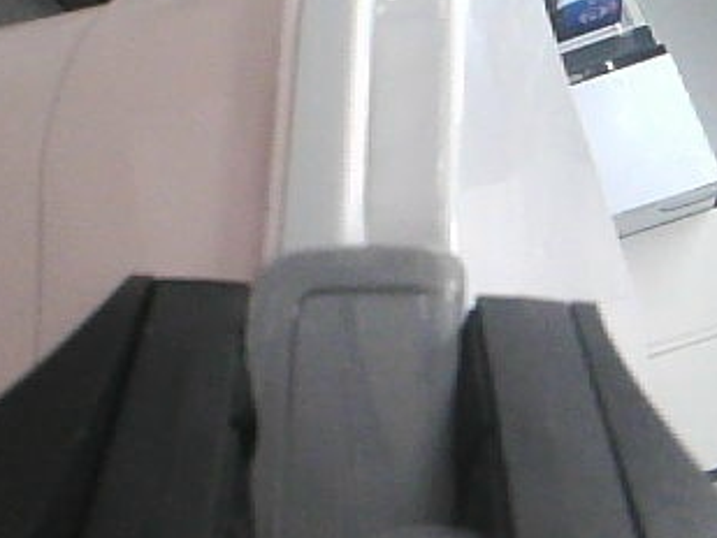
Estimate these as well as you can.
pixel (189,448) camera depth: 3 in
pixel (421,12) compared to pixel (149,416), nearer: pixel (149,416)
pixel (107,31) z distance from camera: 6 in
